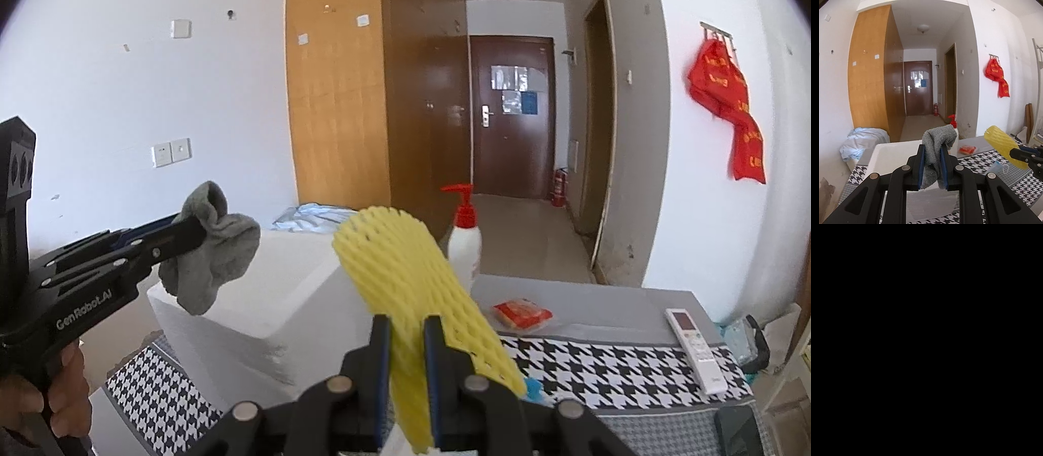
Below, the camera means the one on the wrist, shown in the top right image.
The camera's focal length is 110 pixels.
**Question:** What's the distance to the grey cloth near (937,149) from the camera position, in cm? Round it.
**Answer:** around 11 cm

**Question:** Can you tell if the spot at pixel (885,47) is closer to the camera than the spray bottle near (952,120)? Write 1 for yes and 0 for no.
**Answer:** 0

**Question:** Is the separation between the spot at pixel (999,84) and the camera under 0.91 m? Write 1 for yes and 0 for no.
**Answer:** 0

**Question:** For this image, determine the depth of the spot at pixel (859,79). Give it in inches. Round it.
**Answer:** around 46 in

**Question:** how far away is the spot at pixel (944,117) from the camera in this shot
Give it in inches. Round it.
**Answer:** around 121 in

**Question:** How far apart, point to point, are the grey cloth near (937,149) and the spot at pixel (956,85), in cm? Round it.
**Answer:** around 218 cm

